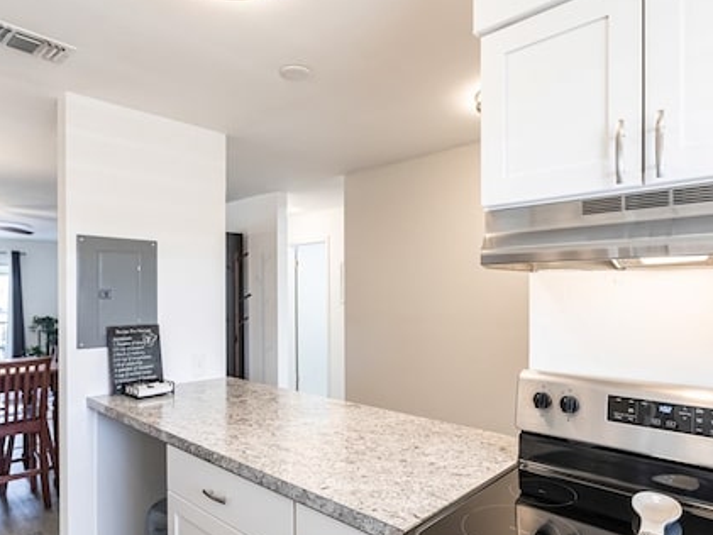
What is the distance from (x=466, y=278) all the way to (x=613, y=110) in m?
2.19

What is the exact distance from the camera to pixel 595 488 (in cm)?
120

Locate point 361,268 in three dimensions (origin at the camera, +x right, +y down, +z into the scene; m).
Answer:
(0.04, 0.02, 3.95)

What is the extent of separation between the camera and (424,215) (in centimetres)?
349

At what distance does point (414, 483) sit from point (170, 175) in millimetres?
2187

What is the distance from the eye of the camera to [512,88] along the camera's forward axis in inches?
49.5

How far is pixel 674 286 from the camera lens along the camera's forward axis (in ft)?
4.09

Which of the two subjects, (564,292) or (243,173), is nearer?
(564,292)

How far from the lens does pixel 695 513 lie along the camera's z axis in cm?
104

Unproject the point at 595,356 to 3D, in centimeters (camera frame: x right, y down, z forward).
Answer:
(67, 25, 135)

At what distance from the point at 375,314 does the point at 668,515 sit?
9.59 feet

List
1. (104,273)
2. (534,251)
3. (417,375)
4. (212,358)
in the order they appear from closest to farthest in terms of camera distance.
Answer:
1. (534,251)
2. (104,273)
3. (212,358)
4. (417,375)

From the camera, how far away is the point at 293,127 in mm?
2919

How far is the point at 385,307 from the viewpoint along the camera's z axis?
3.75 m

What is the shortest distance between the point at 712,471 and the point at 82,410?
249cm

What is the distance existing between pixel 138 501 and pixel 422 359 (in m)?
1.94

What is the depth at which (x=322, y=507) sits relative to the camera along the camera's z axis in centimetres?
117

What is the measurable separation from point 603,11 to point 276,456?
1.44 metres

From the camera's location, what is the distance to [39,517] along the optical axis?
3.10 m

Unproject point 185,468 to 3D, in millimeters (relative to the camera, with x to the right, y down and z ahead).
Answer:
(-592, 699, 1694)

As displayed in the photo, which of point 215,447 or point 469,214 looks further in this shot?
point 469,214

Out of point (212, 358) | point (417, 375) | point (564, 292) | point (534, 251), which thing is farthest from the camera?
point (417, 375)

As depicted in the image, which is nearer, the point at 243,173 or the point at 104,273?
the point at 104,273
